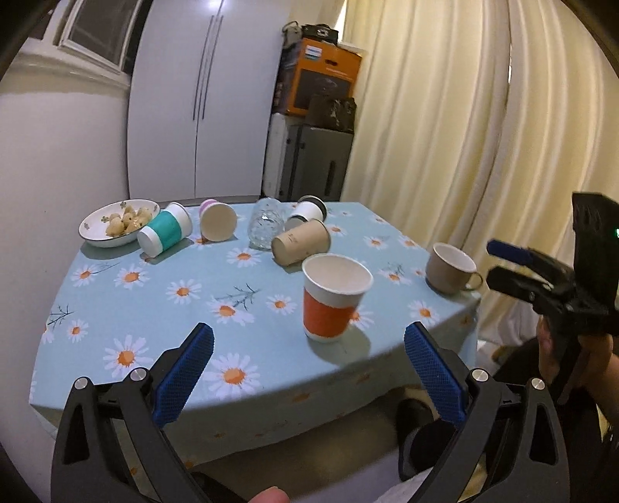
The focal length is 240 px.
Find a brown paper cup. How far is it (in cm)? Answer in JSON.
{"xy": [310, 238], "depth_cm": 40.4}
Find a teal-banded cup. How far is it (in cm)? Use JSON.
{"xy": [170, 226], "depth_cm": 36.3}
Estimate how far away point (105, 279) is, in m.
0.286
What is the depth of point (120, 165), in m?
1.089
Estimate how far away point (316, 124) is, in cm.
123.9
